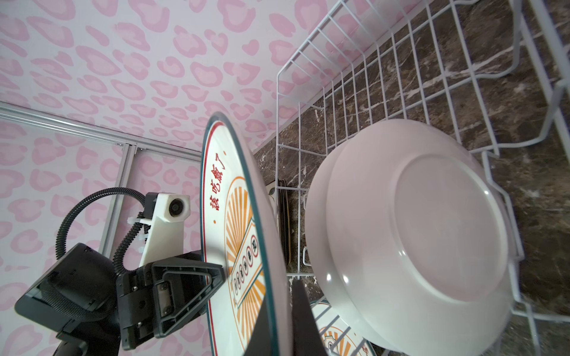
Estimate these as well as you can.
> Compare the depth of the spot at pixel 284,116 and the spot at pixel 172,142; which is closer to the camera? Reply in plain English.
The spot at pixel 284,116.
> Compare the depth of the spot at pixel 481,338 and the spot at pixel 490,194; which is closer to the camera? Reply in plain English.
The spot at pixel 481,338.
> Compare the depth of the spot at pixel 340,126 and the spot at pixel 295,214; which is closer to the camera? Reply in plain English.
The spot at pixel 340,126.
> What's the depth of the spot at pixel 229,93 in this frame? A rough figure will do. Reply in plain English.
The camera is 53 centimetres from the spot at pixel 229,93.
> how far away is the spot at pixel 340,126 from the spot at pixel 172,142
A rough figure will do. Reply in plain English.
Somewhere around 64 centimetres.
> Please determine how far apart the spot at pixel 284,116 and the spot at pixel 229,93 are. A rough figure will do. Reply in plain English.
Somewhere around 17 centimetres.
